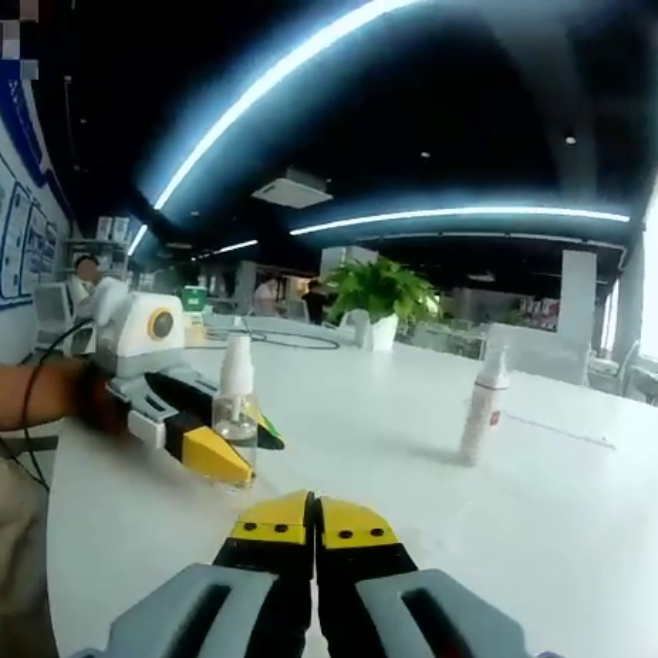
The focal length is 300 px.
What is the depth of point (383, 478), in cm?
23.3
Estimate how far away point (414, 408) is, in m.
0.43
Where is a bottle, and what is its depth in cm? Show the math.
Location: (233, 415)
Endpoints: (213, 400), (256, 400)
Size in pixels = 256 - 213 = 43 px
Actual size ≈ 2.9 cm
Distance from the camera = focal length · actual size / size in pixels = 300 · 2.9 / 43 = 20.2 cm
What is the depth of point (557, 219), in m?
2.87
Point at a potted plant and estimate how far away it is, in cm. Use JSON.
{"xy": [388, 294], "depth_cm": 89.8}
